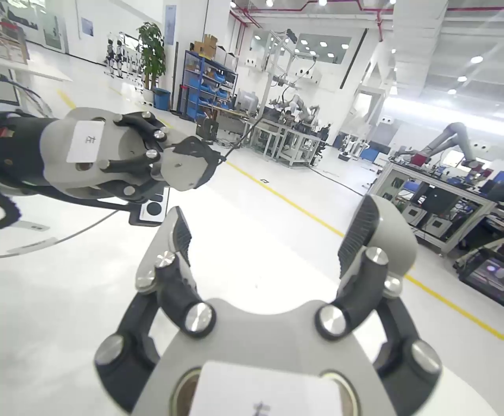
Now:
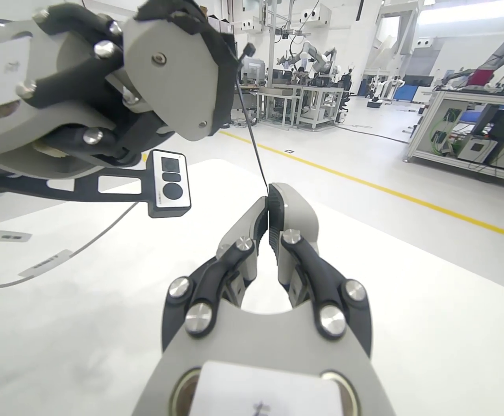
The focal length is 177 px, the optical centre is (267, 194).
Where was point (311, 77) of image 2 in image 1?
[296, 121]
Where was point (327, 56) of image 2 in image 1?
[312, 110]
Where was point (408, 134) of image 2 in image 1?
[366, 189]
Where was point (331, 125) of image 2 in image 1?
[306, 166]
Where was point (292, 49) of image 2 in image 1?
[284, 96]
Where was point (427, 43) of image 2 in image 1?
[389, 121]
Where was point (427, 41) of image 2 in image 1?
[389, 119]
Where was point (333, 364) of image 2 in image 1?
on the gripper
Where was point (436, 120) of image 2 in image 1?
[386, 184]
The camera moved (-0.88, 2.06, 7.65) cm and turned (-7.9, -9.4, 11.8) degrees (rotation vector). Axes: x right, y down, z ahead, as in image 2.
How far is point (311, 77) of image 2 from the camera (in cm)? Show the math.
Match in image 1: (296, 121)
Lens distortion: small
Corrected for the turn = (296, 121) rotated by (7.9, 9.4, -11.8) degrees = (310, 79)
Parallax in y = 79 - 77 = 2 px, too small to triangulate
Depth by eye ≈ 347.4 cm
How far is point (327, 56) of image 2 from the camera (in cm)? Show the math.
Match in image 1: (312, 110)
Lens distortion: small
Corrected for the turn = (312, 110) rotated by (7.9, 9.4, -11.8) degrees = (326, 60)
Parallax in y = 60 - 56 = 4 px, too small to triangulate
Depth by eye ≈ 337.4 cm
